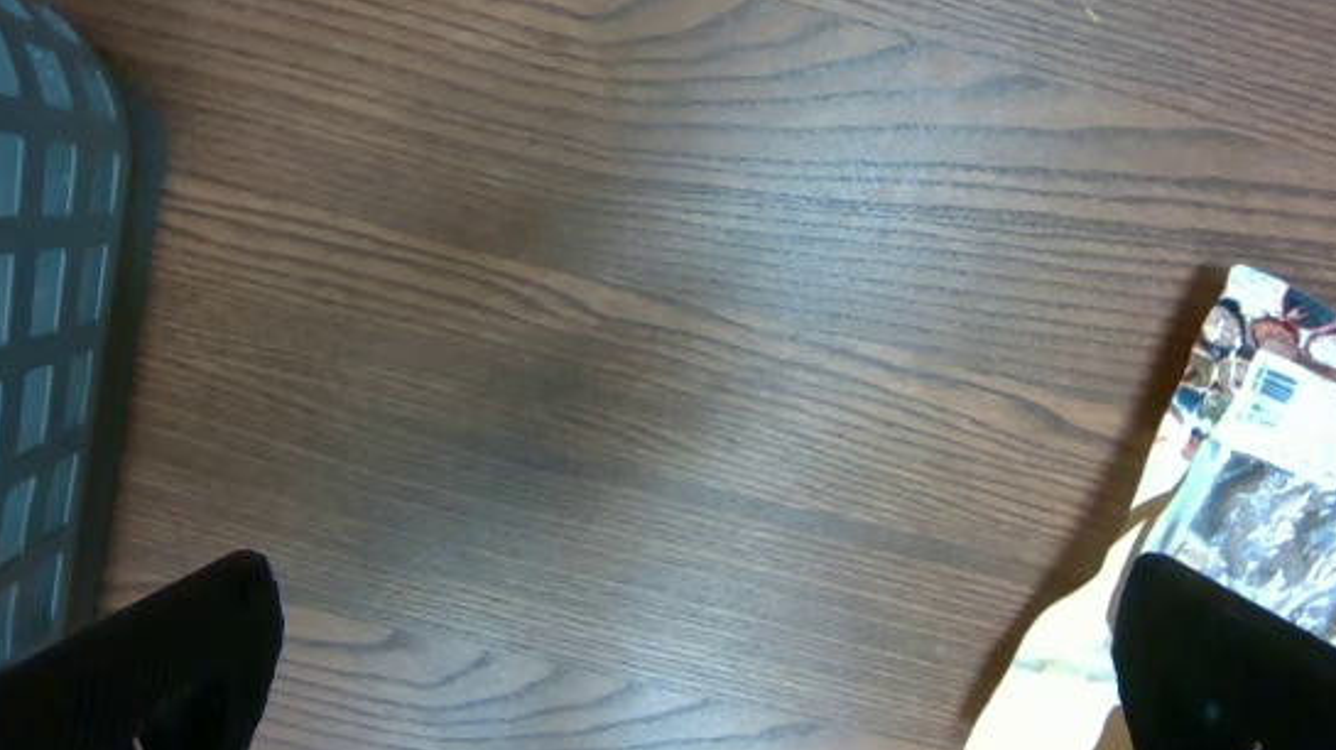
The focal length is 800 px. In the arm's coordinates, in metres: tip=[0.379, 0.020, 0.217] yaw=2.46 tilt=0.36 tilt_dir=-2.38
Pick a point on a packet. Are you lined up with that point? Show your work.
Packet: pixel (1305, 464)
Spot straight below the gripper: (655, 348)
Gap right in the picture: about 0.275 m
Gap up in the picture: about -0.049 m
Picture right, in the arm's axes = (cos(yaw), sin(yaw)) = (cos(2.46), sin(2.46)) = (-0.777, 0.630)
Picture up, in the arm's axes = (-sin(yaw), cos(yaw)) = (-0.630, -0.777)
Move = gap right * picture right + gap up * picture up = 0.275 * (-0.777, 0.630) + (-0.049) * (-0.630, -0.777) = (-0.183, 0.211) m
Target = tip + move = (0.379, 0.020) + (-0.183, 0.211) = (0.196, 0.231) m
Distance to move = sqrt((-0.183)^2 + 0.211^2) = 0.279 m
Lined up (within 0.02 m)? 0.279 >= 0.02, so no
